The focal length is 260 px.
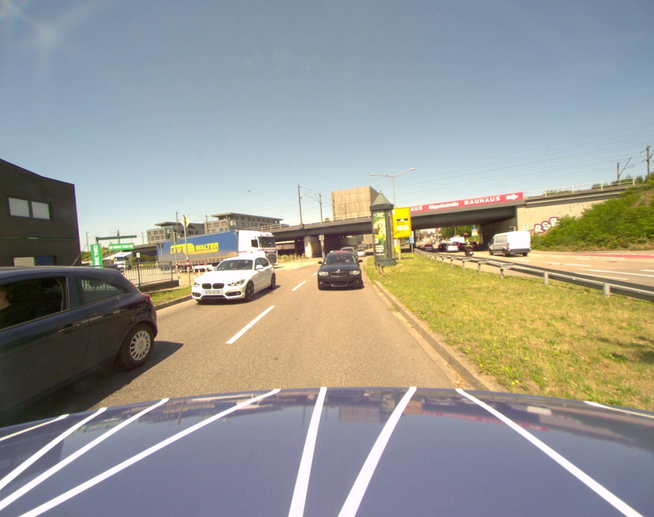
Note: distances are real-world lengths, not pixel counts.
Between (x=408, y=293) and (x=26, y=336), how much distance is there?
8.04m

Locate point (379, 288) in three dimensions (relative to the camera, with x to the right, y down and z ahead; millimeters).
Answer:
(1990, 1132, 9991)

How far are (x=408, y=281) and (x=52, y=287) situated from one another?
11025mm

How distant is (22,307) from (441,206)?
4450 cm

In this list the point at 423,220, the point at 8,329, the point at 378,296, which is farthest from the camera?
the point at 423,220

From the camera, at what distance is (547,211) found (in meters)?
35.0

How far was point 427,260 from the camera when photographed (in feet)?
79.5

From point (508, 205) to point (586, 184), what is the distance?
8.07 metres

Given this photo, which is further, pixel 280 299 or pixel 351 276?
pixel 351 276

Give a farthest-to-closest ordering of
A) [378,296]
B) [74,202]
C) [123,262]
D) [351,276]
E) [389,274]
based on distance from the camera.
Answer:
[123,262] > [74,202] > [389,274] > [351,276] > [378,296]

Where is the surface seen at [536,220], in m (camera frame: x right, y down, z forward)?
(27.95, -5.05, 35.55)

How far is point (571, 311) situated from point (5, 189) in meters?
25.1

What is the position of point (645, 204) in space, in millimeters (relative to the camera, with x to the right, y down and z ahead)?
(33064, -5568, 27736)

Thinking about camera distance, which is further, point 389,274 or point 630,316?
point 389,274

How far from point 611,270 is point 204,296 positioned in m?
19.7

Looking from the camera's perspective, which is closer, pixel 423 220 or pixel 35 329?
pixel 35 329

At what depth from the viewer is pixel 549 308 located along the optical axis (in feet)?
20.3

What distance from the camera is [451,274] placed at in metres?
13.9

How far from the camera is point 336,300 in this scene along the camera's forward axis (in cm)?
873

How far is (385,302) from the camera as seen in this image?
8010 millimetres

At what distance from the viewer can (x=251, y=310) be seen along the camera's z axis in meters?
7.68

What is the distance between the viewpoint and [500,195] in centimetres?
3717

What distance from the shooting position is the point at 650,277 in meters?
11.1
